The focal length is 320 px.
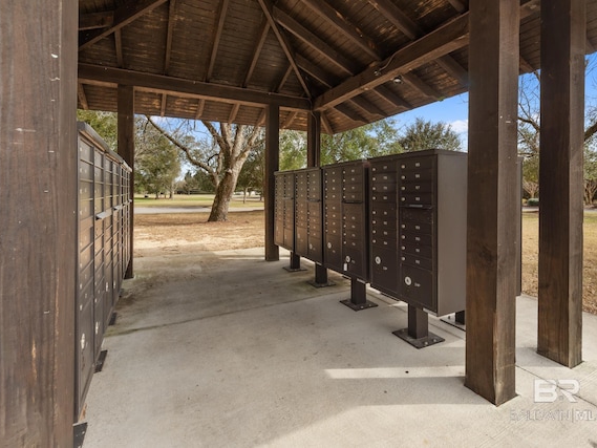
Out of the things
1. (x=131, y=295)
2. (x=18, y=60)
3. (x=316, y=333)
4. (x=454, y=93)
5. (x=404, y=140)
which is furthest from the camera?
(x=404, y=140)

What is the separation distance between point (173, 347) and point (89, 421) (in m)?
0.81

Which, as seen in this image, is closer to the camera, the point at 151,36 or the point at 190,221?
the point at 151,36

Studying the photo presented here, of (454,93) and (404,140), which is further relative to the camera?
(404,140)

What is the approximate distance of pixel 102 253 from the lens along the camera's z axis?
1883 millimetres

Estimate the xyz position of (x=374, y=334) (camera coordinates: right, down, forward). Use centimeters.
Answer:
(62, 91, 262)

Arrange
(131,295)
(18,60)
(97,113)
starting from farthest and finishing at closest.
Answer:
(97,113)
(131,295)
(18,60)

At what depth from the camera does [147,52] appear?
4447 millimetres

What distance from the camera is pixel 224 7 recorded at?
4.04 m

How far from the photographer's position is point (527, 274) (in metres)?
4.41

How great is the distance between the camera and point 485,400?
174 centimetres

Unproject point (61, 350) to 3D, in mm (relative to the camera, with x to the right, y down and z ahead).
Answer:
(-534, 286, 729)

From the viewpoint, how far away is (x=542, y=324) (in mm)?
2173

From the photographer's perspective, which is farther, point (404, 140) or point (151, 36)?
point (404, 140)

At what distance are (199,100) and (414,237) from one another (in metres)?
4.65

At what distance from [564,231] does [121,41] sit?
202 inches

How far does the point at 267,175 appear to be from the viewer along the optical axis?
552 cm

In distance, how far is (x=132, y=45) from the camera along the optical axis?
432 cm

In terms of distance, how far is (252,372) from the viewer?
2063mm

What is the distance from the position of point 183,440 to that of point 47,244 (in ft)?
4.13

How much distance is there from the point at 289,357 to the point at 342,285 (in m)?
1.85

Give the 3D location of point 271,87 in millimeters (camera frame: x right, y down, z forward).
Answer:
(-453, -2285, 5363)

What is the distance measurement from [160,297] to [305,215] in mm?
1977
